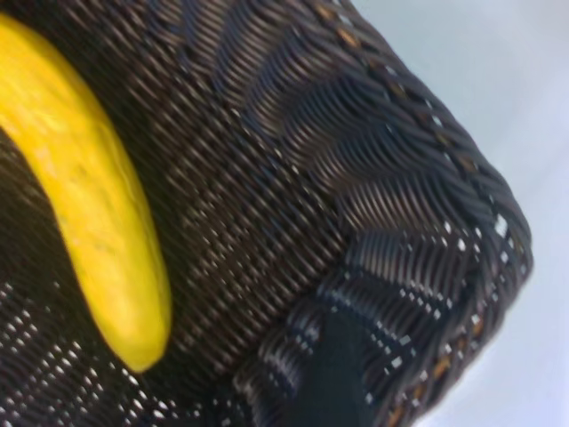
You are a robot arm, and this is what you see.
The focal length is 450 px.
Q1. Where in the image can you see a banana? Not visible? Then just say "not visible".
A1. (99, 223)

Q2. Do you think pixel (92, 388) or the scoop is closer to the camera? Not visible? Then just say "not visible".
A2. not visible

Q3. How far does the camera sit from pixel (351, 251)?
A3. Around 0.249 m

